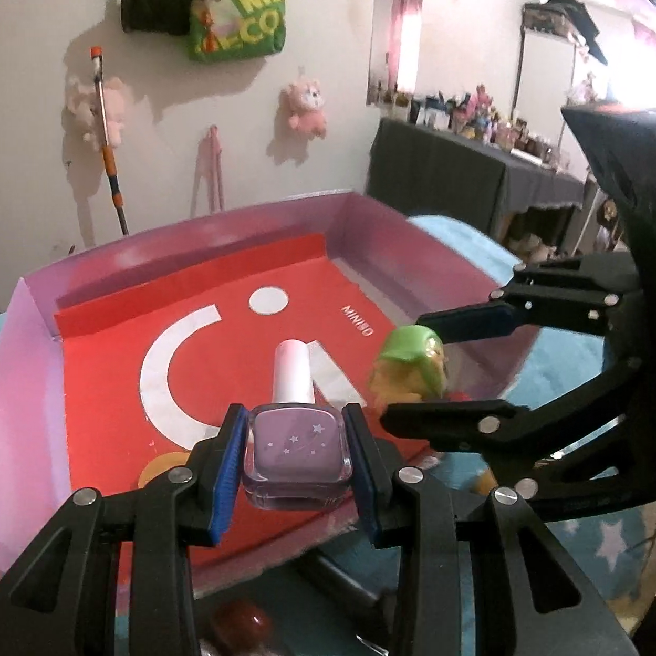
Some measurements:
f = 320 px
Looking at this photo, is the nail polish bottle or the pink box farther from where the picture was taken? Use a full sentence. Out of the nail polish bottle and the pink box, the one further from the camera is the pink box.
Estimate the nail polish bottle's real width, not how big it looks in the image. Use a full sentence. From the image, the width of the nail polish bottle is estimated at 32 mm.
